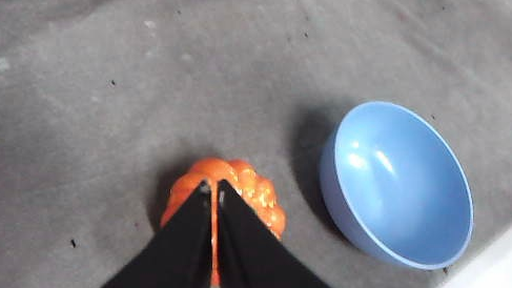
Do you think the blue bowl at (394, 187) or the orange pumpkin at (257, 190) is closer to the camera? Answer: orange pumpkin
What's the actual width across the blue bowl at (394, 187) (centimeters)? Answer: 13.6
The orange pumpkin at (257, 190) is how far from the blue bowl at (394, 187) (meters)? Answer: 0.181
